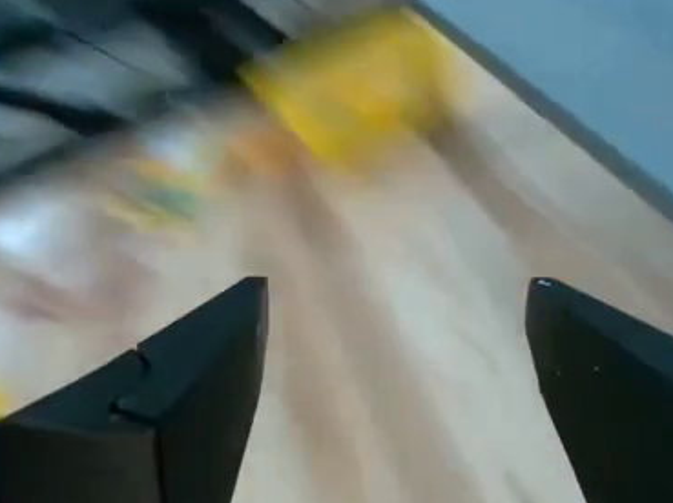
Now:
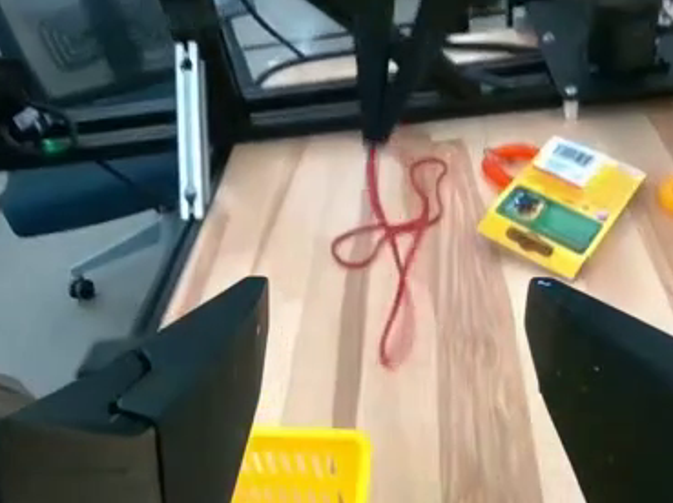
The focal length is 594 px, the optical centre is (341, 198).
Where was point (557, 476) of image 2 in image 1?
hidden
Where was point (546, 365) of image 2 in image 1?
on the gripper
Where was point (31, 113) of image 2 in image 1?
out of view
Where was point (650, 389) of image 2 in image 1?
on the gripper
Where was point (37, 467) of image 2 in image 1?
on the gripper
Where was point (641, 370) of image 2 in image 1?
on the gripper
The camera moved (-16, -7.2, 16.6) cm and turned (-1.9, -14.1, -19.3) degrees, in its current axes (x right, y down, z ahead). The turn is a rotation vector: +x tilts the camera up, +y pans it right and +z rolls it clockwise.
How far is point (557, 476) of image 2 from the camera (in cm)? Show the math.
In image 1: hidden, so can't triangulate
Depth ≈ 27.6 cm
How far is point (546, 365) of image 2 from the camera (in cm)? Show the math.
In image 1: it moves with the camera, so can't triangulate
Depth ≈ 9.6 cm
